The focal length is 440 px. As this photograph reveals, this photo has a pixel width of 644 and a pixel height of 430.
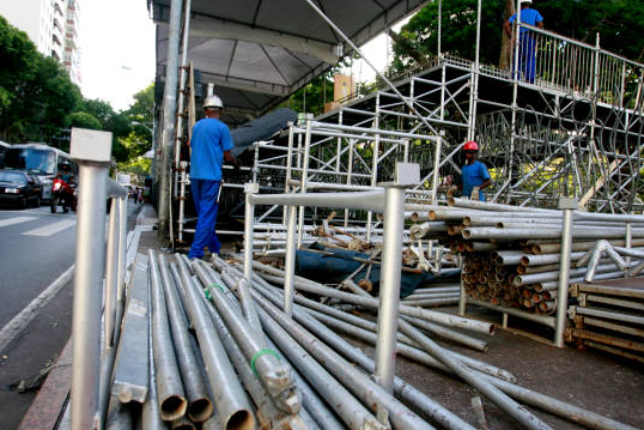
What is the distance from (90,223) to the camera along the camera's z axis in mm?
1224

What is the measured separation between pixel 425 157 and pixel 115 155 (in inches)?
2014

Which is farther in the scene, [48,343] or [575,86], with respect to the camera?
[575,86]

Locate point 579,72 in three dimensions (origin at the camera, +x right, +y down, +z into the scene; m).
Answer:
(6.68, -3.69, 11.36)

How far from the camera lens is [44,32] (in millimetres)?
60864

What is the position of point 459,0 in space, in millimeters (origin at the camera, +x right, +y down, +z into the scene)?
(7485, -11704, 23952)

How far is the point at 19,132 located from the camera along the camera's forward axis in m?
33.8

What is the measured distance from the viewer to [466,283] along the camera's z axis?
356 cm

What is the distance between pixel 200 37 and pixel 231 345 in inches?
479

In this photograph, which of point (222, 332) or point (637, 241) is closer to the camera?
point (222, 332)

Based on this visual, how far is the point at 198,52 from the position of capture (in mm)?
13687

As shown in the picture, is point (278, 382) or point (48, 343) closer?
point (278, 382)

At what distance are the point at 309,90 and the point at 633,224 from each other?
2638 centimetres

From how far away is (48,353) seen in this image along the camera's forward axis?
2.95 m

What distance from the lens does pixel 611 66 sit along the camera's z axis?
39.2 feet

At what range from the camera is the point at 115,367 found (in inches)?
57.0

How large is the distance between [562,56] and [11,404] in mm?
13022

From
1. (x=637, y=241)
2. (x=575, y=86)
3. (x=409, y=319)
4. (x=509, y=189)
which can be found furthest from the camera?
(x=575, y=86)

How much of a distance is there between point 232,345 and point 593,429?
1531 mm

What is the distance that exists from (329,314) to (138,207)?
23225 millimetres

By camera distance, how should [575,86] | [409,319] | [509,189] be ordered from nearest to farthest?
1. [409,319]
2. [509,189]
3. [575,86]

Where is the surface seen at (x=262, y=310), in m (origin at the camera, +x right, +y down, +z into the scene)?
(-0.33, 0.54, 2.44)

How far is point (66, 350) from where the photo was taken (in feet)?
8.97
